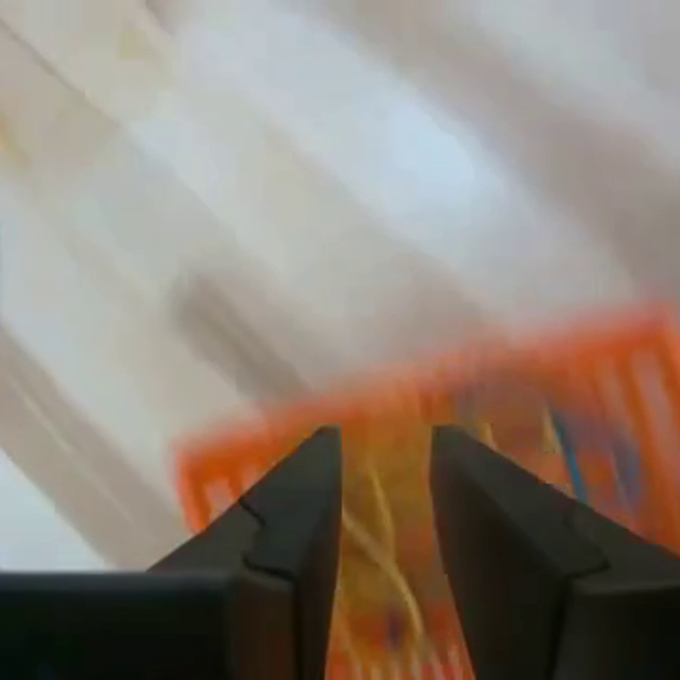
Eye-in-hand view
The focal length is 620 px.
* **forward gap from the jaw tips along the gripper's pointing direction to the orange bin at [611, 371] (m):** 0.104
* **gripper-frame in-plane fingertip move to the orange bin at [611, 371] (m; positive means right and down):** [+0.089, +0.030]
